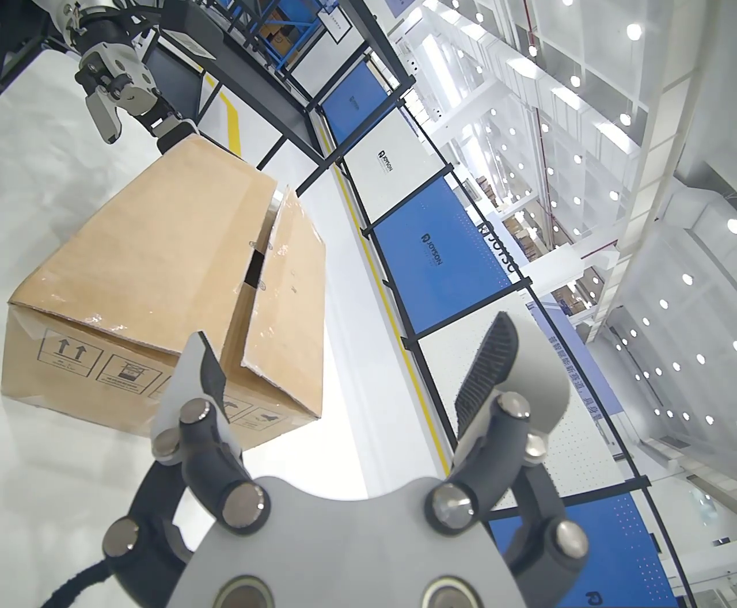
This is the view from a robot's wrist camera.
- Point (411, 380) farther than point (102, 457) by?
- 213.6 centimetres.
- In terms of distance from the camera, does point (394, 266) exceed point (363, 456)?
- Yes.
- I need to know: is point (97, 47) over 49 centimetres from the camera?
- No.
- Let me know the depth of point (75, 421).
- 26.1 centimetres.
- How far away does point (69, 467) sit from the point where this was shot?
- 24.2 centimetres.
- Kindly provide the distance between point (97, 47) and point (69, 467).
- 41.7 centimetres.
